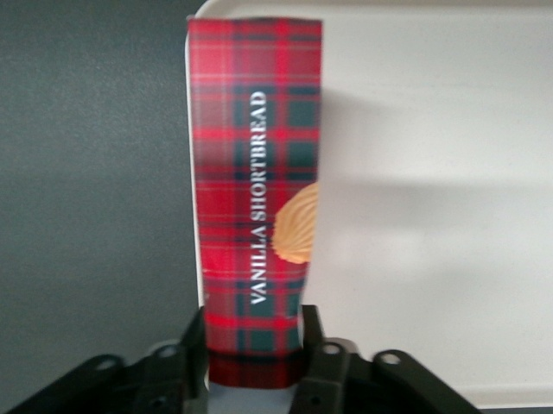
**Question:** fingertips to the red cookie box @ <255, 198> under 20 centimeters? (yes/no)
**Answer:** Yes

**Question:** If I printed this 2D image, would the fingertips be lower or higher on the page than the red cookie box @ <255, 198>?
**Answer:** Lower

